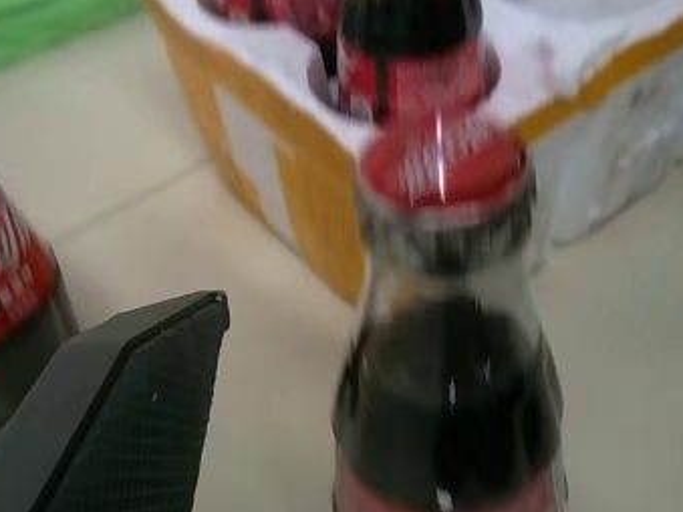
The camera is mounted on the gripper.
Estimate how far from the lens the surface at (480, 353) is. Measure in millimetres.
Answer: 139 mm
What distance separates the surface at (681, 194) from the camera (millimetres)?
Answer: 348 mm
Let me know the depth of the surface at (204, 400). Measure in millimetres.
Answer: 99 mm
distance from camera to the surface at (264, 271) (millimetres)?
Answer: 346 mm
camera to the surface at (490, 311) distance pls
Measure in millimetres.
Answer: 135 mm
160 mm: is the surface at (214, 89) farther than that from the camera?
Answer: yep
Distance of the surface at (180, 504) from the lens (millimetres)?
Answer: 87 mm
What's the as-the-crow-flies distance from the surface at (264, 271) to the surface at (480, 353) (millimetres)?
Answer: 214 mm
